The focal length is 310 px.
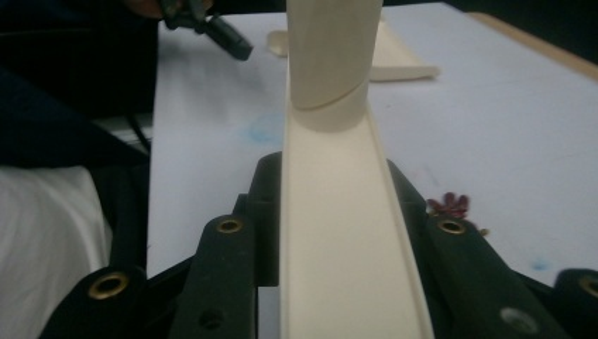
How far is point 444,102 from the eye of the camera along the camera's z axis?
1.035 feet

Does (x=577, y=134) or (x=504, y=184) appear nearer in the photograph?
(x=504, y=184)

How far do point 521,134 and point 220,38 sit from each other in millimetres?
282

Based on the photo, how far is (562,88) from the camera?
0.35m

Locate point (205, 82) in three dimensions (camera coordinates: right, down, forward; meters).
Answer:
(-0.099, -0.092, 0.325)

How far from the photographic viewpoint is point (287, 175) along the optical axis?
0.09m

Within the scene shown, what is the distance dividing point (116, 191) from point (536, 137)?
1.224 feet

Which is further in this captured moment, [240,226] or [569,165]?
[569,165]

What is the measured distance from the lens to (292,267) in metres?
0.07

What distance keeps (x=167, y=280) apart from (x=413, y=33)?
19.21 inches

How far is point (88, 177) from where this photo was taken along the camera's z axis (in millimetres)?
271

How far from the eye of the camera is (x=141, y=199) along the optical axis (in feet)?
0.82

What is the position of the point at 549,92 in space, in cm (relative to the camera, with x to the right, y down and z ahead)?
(28.1, -8.6, 34.0)

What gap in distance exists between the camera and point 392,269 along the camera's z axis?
6.8 centimetres

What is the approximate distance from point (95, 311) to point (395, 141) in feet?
0.82

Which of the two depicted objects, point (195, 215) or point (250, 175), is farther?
point (250, 175)

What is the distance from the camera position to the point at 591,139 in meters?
0.28

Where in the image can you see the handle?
(332,57)
